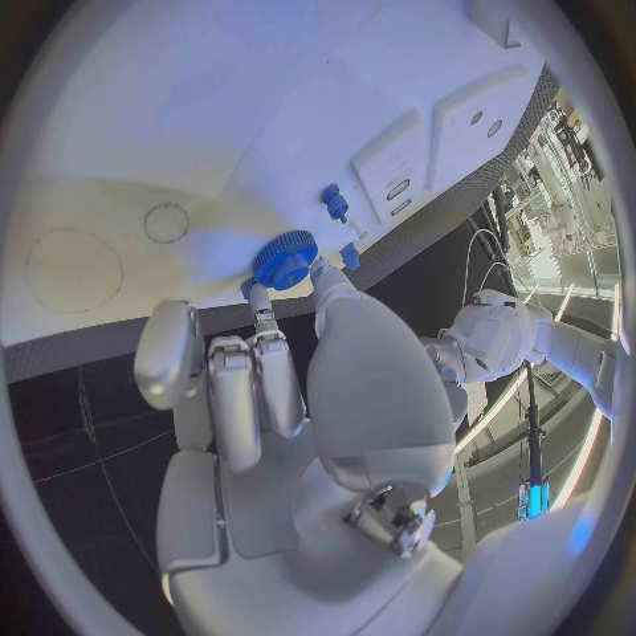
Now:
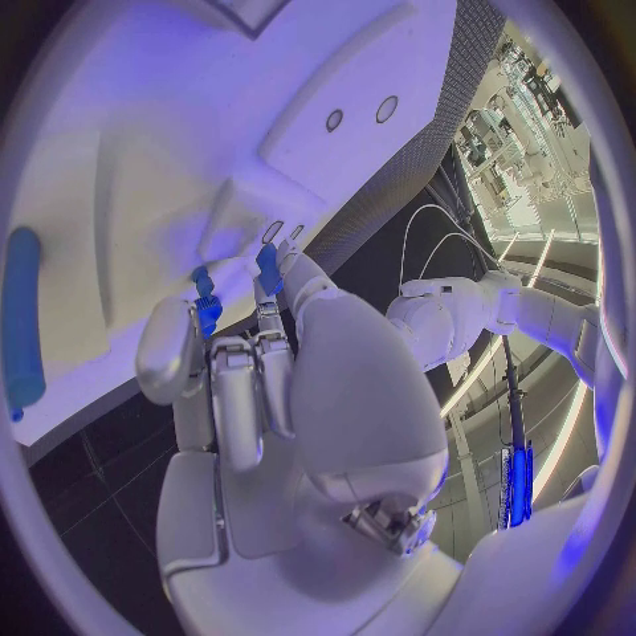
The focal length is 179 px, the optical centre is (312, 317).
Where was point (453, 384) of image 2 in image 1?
[469, 423]
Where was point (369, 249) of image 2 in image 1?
[408, 271]
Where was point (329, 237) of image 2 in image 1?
[397, 239]
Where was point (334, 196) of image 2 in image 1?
[431, 191]
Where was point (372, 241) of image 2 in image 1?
[412, 264]
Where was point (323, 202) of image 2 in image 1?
[424, 192]
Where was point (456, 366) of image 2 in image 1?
[472, 405]
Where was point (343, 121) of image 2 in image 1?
[472, 127]
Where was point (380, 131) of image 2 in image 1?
[478, 148]
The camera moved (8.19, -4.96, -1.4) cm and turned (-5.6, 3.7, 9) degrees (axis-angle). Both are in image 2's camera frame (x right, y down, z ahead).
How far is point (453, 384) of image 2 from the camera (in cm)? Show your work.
Match in image 1: (469, 423)
Lens distortion: too large to triangulate
Estimated depth ≈ 94.7 cm
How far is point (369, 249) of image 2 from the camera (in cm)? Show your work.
Match in image 1: (408, 271)
Lens distortion: too large to triangulate
Estimated depth ≈ 64.3 cm
